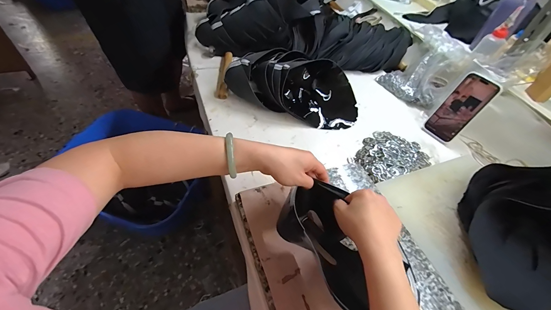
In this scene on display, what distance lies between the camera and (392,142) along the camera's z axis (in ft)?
2.06

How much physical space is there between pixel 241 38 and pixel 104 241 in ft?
3.37

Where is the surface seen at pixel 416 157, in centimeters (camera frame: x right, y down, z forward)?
(32.9, 0.5, 59.7)

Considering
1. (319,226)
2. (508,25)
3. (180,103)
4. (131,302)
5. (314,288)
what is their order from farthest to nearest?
1. (180,103)
2. (131,302)
3. (508,25)
4. (319,226)
5. (314,288)

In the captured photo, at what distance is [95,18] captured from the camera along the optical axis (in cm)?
86.6

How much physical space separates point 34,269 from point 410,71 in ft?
3.00

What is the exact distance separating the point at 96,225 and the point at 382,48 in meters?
1.34

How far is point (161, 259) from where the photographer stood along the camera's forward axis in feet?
3.55

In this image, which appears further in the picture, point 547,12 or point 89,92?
point 89,92

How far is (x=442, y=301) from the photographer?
0.40 meters

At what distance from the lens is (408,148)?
61.9cm

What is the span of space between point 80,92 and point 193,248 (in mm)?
1362

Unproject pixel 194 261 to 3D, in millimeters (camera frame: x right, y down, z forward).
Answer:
(-346, 459, 1094)

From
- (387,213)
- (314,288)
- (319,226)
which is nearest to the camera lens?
(387,213)

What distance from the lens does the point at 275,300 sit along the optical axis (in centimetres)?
37.9

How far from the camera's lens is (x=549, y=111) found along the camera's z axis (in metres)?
0.63

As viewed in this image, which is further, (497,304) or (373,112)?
(373,112)

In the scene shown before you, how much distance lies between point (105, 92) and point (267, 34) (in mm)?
1442

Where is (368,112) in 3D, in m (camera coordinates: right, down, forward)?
(0.264, -0.120, 0.722)

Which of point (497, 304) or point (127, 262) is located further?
point (127, 262)

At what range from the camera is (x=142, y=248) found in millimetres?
1103

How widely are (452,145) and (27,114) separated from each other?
2.21 m

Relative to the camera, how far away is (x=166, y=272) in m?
1.05
